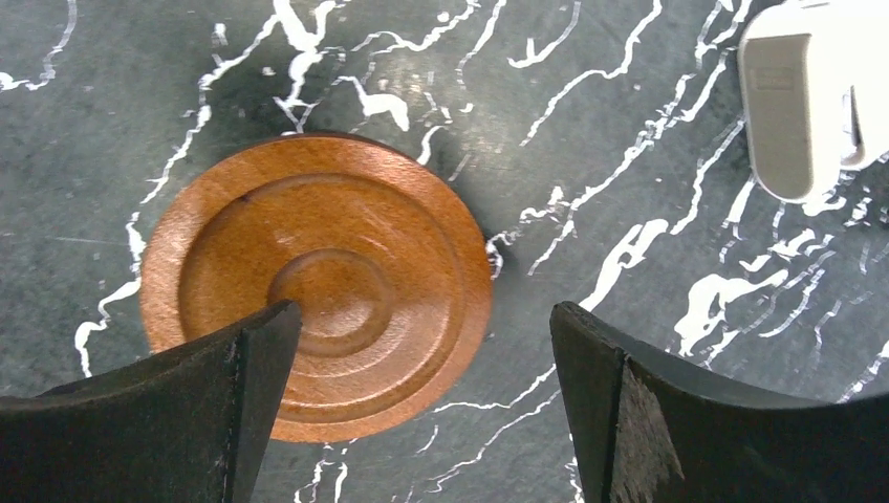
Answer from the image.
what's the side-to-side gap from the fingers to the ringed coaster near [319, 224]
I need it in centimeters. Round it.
left by 3
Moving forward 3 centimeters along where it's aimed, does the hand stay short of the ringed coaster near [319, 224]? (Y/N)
N
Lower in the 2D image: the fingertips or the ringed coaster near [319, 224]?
the fingertips
